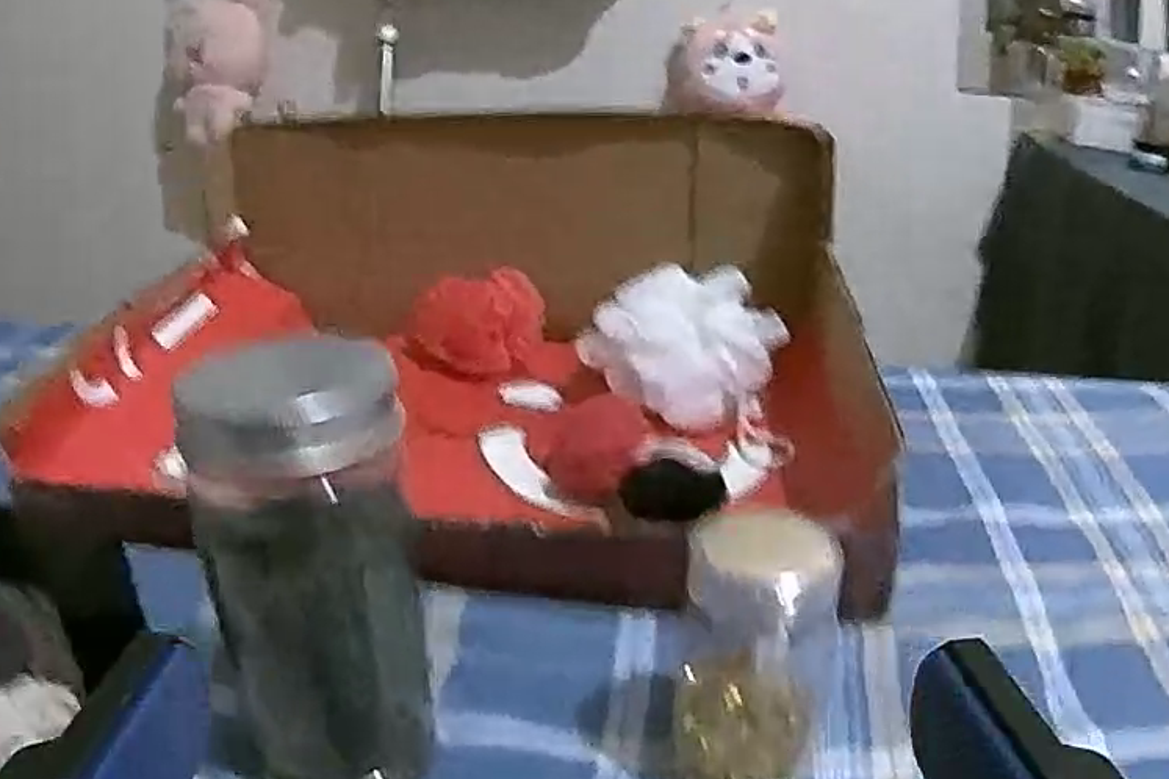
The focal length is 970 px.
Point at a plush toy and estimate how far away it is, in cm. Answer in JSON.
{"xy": [722, 66], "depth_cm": 123.0}
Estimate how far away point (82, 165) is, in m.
1.512
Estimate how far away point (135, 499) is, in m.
0.350
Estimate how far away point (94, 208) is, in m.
1.540
